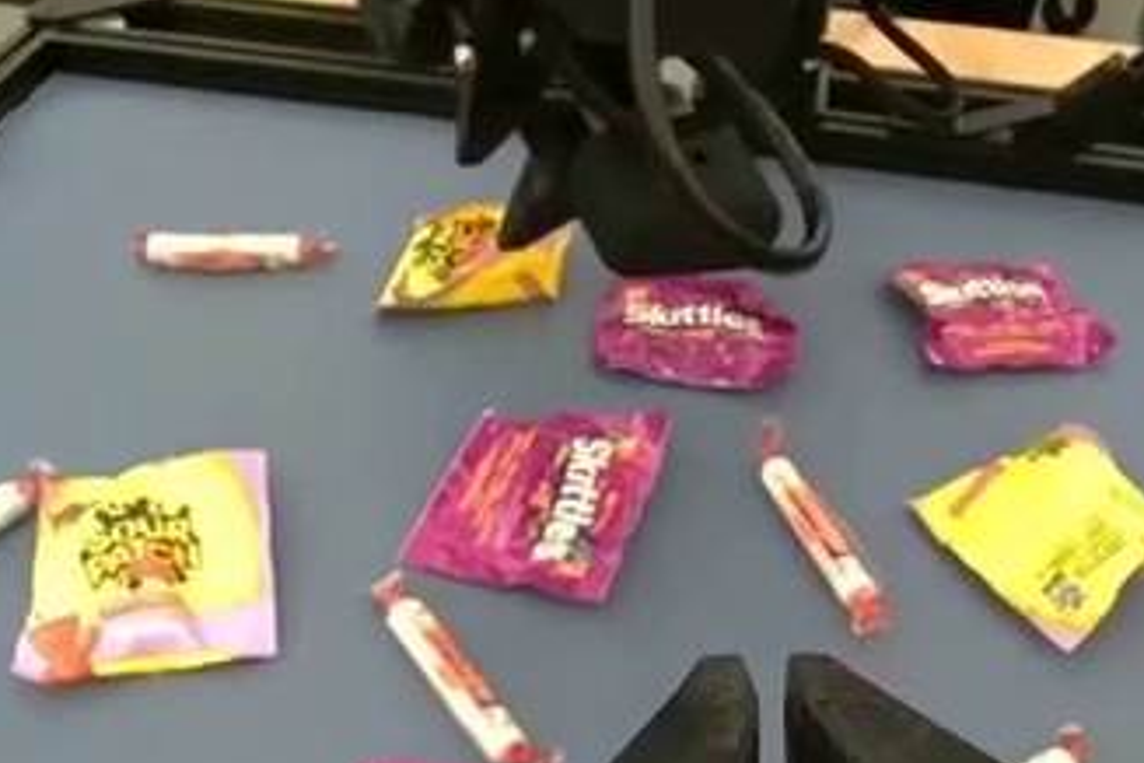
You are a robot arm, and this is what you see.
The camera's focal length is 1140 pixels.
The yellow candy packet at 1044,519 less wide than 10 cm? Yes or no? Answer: Yes
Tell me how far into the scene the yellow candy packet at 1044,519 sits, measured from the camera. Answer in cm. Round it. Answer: Approximately 38 cm.
